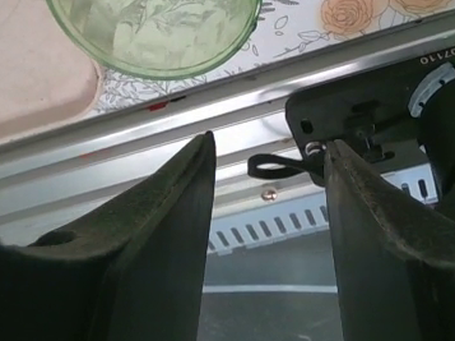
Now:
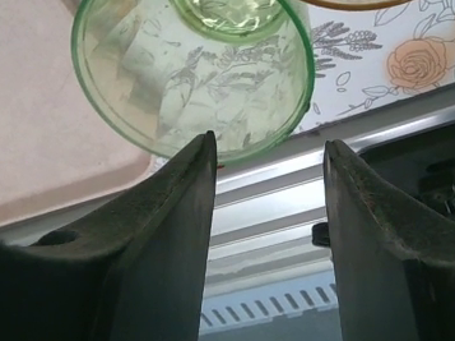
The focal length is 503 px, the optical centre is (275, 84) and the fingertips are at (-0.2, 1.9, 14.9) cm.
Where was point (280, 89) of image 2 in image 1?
[223, 28]
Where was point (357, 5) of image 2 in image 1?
out of view
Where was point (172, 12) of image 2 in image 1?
out of view
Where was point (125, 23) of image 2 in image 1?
out of view
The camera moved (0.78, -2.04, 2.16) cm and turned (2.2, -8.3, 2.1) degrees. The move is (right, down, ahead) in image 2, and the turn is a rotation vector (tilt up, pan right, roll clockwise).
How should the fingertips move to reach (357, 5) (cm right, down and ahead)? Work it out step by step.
In image 1: out of view, so can't triangulate
Estimated depth ≈ 13.3 cm
Right of the camera = (x - centre x) * depth / focal length = (357 - 275) * 13.3 / 503 = 2.2 cm
Down from the camera = (y - centre y) * depth / focal length = (5 - 84) * 13.3 / 503 = -2.1 cm
Offset = (right, down, depth) - fingertips = (2.2, -2.1, 13.3) - (-0.2, 1.9, 14.9) = (2.4, -4.0, -1.6) cm
Between the fingers? no
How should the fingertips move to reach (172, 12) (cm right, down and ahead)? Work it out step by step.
In image 1: out of view, so can't triangulate
Estimated depth ≈ 21.5 cm
Right of the camera = (x - centre x) * depth / focal length = (172 - 275) * 21.5 / 503 = -4.4 cm
Down from the camera = (y - centre y) * depth / focal length = (12 - 84) * 21.5 / 503 = -3.1 cm
Offset = (right, down, depth) - fingertips = (-4.4, -3.1, 21.5) - (-0.2, 1.9, 14.9) = (-4.2, -5.0, 6.6) cm
Between the fingers? no
